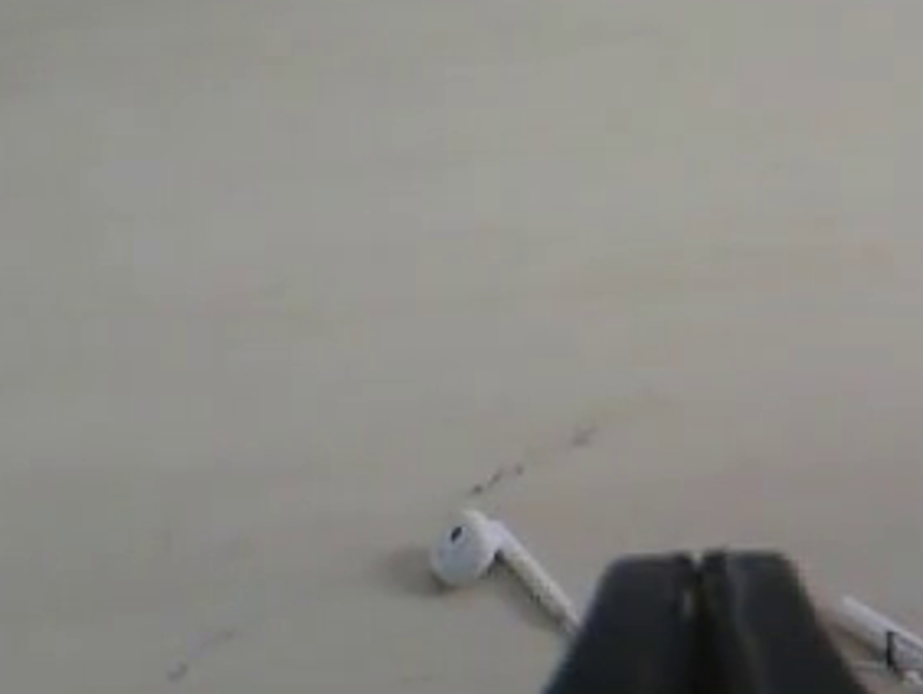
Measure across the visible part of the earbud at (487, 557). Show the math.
Actual size ≈ 3.0 cm
Opposite edges: (439, 539), (559, 584)
Apparent size = √((559 - 439)² + (584 - 539)²) = 128 px
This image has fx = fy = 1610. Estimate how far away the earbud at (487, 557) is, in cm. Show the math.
Depth = focal length × actual size / apparent size = 1610 × 3.0 / 128 = 37.7 cm
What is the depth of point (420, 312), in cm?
43.5
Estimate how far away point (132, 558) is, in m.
0.37
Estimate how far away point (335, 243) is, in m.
0.46
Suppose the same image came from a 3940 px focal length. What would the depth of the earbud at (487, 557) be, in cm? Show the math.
Depth = focal length × actual size / apparent size = 3940 × 3.0 / 128 = 92.3 cm
